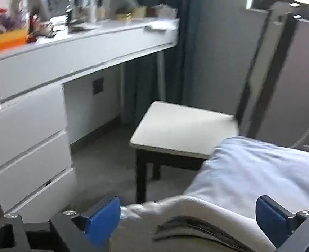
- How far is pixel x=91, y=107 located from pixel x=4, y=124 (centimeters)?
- About 91.9 centimeters.
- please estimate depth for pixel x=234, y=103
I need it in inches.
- About 63.8 inches.
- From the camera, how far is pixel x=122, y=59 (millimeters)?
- About 1145 millimeters.
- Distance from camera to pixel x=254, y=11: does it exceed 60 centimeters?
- Yes.
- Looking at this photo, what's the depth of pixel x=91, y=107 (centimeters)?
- About 163.0 centimeters.
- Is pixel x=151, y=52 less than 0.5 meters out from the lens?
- No.
